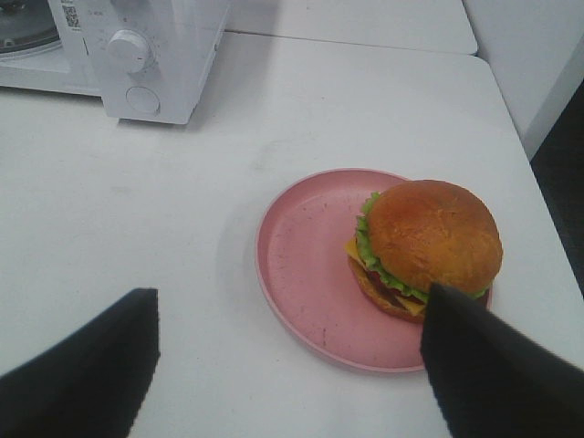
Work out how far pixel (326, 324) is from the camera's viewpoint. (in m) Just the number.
0.377
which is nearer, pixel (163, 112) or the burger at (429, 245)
burger at (429, 245)
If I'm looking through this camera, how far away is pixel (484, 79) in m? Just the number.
0.653
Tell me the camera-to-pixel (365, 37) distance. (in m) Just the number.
0.707
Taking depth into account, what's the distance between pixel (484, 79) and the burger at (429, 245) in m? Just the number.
0.423
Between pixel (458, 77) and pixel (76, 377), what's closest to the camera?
pixel (76, 377)
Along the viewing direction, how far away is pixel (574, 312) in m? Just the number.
0.407
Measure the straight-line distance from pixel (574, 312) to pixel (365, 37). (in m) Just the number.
0.482
